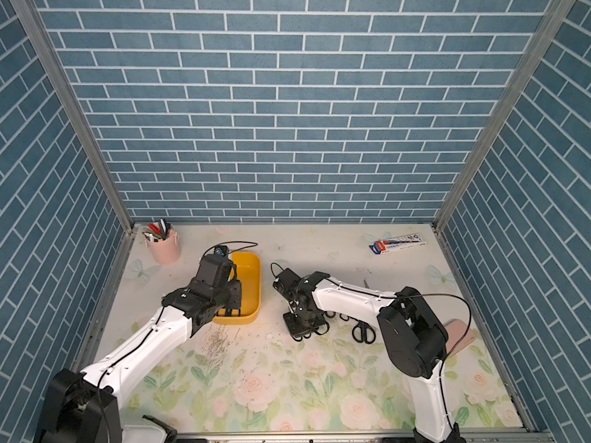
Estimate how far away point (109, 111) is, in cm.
93.3
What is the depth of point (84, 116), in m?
0.938
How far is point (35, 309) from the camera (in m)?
0.777
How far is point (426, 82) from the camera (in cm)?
87.7
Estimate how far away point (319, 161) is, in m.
1.068
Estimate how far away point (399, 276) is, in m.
1.094
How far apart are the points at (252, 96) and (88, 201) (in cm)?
59.1
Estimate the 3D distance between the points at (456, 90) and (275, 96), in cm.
49.5
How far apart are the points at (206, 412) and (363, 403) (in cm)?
39.7
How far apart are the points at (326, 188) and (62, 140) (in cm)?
80.9
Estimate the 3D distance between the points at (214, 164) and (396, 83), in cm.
57.9
